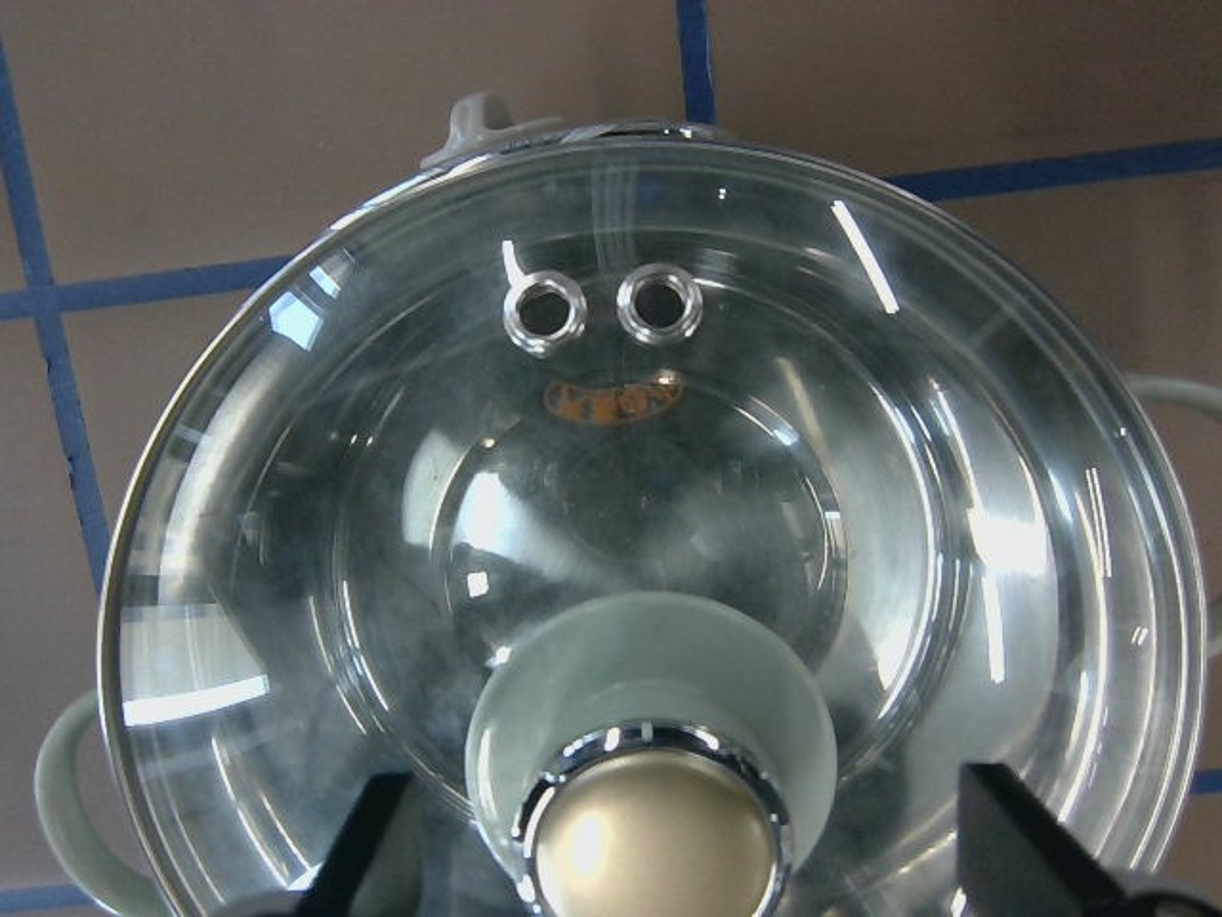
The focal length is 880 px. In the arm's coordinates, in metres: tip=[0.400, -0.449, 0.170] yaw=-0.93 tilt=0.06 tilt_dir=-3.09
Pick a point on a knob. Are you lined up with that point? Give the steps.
Knob: at (652, 841)
Going straight down, the gripper lands at: (682, 784)
Error right in the image ~ -0.005 m
Error up in the image ~ 0.003 m
Image right, in the arm's axes = (cos(yaw), sin(yaw)) = (cos(-0.93), sin(-0.93)) = (0.598, -0.802)
Image up, in the arm's axes = (-sin(yaw), cos(yaw)) = (0.802, 0.598)
Move = error right * image right + error up * image up = -0.005 * (0.598, -0.802) + 0.003 * (0.802, 0.598) = (-0.001, 0.006) m
Target = tip + move = (0.400, -0.449) + (-0.001, 0.006) = (0.399, -0.443) m
Length of the move = sqrt((-0.001)**2 + 0.006**2) = 0.006 m
Lined up (within 0.02 m)? 0.006 < 0.02, so yes
